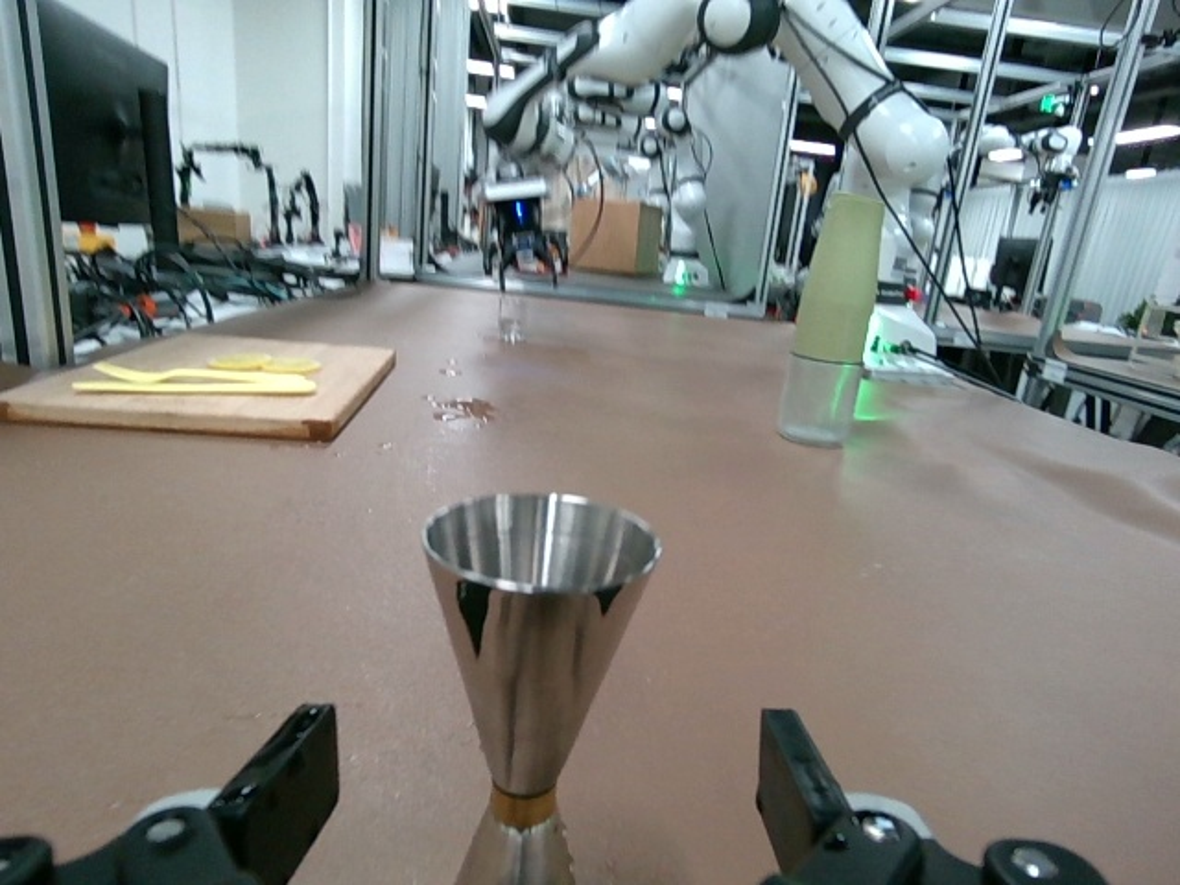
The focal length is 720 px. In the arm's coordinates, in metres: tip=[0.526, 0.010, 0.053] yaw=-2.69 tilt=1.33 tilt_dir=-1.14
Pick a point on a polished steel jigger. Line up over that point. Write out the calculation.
Polished steel jigger: pixel (572, 554)
Spot straight below the gripper: (552, 720)
Offset right in the picture: about 0.001 m
Offset up in the picture: about 0.003 m
Picture right, in the arm's axes = (cos(yaw), sin(yaw)) = (cos(-2.69), sin(-2.69)) = (-0.900, -0.436)
Picture up, in the arm's axes = (-sin(yaw), cos(yaw)) = (0.436, -0.900)
Move = offset right * picture right + offset up * picture up = 0.001 * (-0.900, -0.436) + 0.003 * (0.436, -0.900) = (0.000, -0.003) m
Target = tip + move = (0.526, 0.010) + (0.000, -0.003) = (0.526, 0.007) m
Length of the move = sqrt(0.000^2 + (-0.003)^2) = 0.003 m
Lined up before the move (within 0.02 m)? 0.003 < 0.02, so yes
